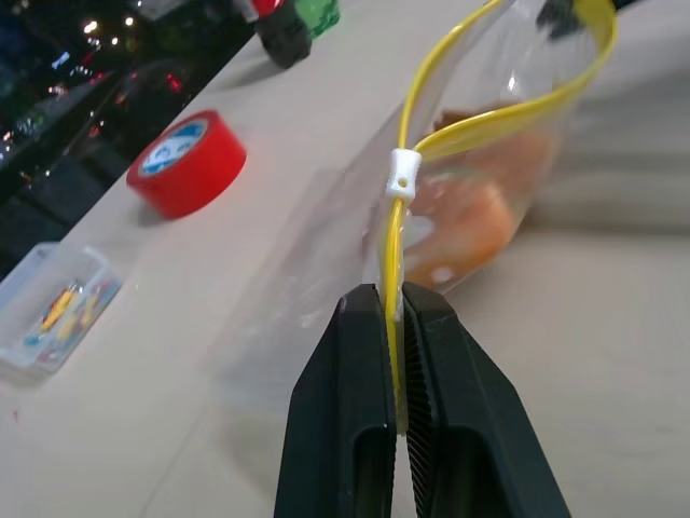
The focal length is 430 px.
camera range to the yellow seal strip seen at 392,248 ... 8.9 centimeters
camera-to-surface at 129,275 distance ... 37.8 centimeters
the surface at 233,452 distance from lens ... 20.2 centimeters
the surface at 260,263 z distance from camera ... 29.0 centimeters
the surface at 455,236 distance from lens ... 15.7 centimeters
